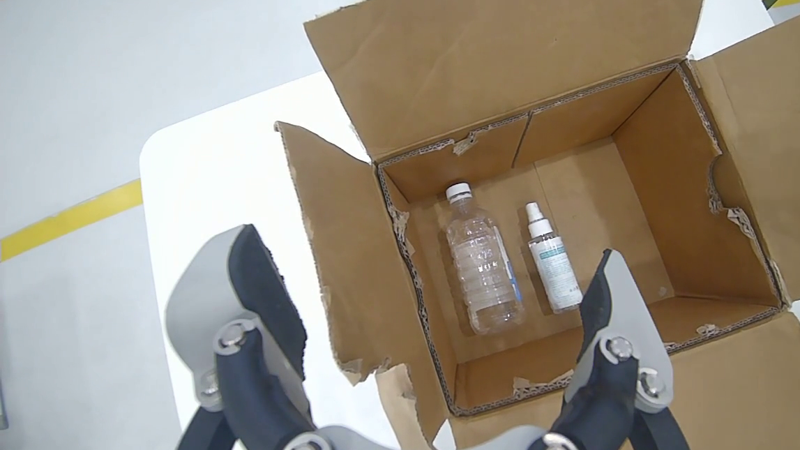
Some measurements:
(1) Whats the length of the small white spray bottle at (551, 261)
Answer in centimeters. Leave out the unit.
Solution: 13.8
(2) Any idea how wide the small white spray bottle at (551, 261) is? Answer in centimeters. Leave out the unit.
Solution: 3.9
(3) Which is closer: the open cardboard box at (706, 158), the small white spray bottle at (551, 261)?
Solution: open cardboard box
